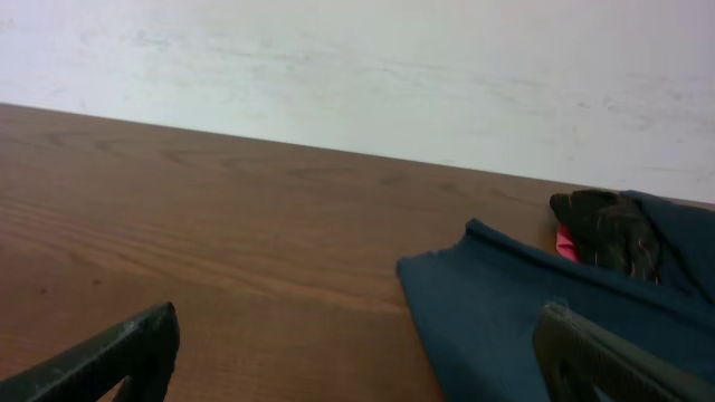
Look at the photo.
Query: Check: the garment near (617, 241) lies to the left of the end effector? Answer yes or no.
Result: no
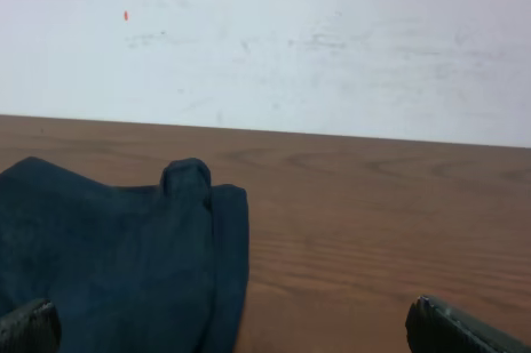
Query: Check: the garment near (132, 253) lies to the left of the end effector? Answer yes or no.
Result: yes
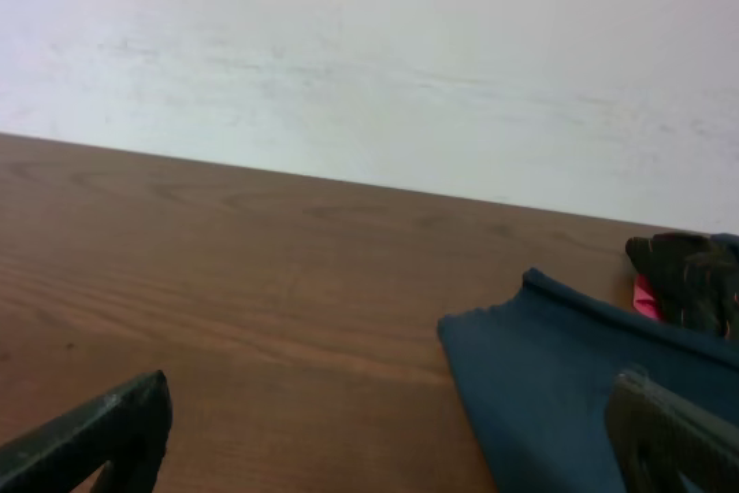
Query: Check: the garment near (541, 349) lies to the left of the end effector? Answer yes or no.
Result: no
